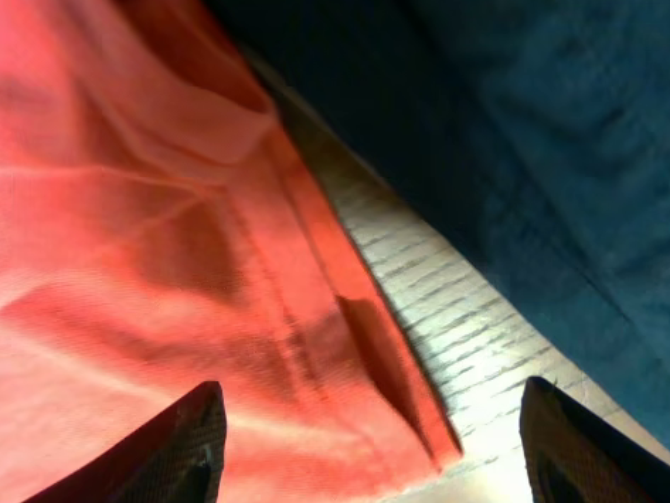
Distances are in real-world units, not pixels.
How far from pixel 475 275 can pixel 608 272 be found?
0.032 m

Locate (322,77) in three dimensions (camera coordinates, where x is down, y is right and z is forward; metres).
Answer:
(-0.037, -0.003, 0.099)

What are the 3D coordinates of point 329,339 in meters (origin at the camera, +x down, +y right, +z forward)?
(0.024, -0.001, 0.127)

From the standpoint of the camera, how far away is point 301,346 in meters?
0.128

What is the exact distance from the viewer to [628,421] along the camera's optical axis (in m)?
0.135

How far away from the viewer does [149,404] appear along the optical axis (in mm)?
136

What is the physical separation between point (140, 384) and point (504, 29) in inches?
5.06

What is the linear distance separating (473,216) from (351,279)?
3.5 centimetres

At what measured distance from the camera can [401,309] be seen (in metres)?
0.123

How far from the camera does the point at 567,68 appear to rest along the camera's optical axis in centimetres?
9.1

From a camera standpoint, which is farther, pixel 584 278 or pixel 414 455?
pixel 414 455

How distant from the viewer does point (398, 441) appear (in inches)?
5.49

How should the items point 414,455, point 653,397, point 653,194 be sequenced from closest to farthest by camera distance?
1. point 653,194
2. point 653,397
3. point 414,455

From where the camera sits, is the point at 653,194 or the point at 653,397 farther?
the point at 653,397

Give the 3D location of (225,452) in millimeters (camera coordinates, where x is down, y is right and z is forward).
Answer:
(61, -33, 143)

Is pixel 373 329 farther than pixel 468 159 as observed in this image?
Yes

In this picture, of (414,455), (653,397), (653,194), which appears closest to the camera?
(653,194)

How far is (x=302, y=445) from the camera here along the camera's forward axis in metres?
0.141

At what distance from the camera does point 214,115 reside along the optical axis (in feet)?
0.343

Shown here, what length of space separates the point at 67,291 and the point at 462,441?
4.71 inches

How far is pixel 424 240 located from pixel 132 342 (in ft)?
0.272

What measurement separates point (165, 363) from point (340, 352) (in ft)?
0.159

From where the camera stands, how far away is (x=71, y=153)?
0.362ft
